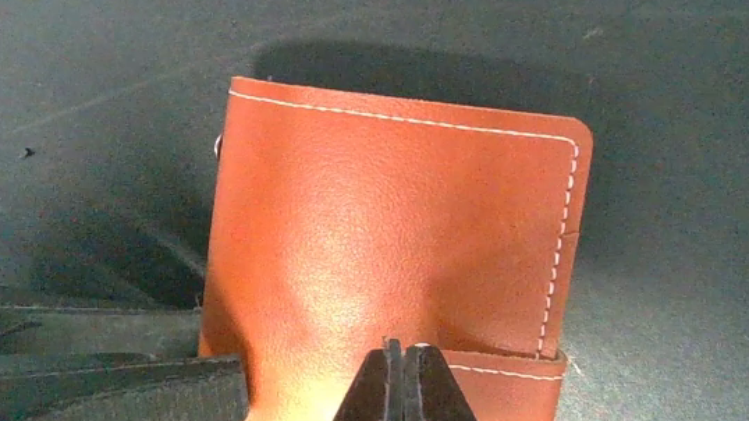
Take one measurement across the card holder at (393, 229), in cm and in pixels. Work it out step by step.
Physical size ~ 7.6 cm
Edges: (205, 295), (560, 338)
Size in pixels = sqrt((560 - 205)**2 + (338 - 295)**2) = 358 px
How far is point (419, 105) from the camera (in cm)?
10.4
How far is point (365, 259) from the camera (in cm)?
10.7
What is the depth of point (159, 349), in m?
0.13
